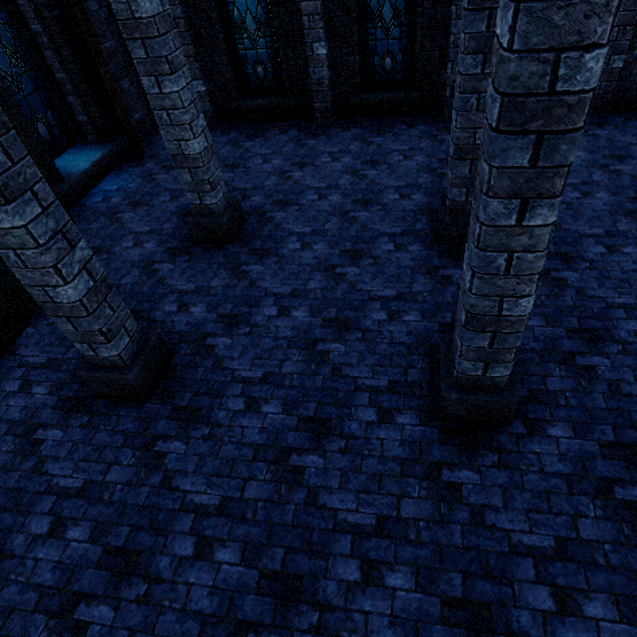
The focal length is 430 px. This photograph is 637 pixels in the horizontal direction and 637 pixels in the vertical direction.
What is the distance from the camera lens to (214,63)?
10057 mm

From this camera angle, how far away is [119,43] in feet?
32.5

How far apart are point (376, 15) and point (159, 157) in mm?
5678

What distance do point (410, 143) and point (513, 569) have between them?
8.03m

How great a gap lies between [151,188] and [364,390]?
266 inches

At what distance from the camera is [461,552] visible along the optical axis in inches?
140

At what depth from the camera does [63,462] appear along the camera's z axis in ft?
15.5

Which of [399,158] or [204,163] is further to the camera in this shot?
[399,158]

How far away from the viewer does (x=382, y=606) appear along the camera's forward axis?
339 cm

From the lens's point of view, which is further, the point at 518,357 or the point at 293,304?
the point at 293,304

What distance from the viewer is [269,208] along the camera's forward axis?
7.87m

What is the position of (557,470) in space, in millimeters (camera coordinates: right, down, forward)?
(2241, 1417, 3908)

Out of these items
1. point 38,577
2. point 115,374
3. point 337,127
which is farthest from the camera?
point 337,127

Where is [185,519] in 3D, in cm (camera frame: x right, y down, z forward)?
(-124, 189, 410)

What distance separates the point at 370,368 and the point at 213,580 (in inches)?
102

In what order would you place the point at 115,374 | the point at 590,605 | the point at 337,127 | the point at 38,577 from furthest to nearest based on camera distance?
the point at 337,127, the point at 115,374, the point at 38,577, the point at 590,605

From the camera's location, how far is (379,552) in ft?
12.0

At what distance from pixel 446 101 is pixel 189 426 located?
869 cm

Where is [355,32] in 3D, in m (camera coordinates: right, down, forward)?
(0.79, -6.01, 8.93)

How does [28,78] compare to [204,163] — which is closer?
[204,163]

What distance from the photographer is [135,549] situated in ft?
13.1

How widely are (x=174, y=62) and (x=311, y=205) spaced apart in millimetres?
3076

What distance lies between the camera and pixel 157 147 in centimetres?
1049
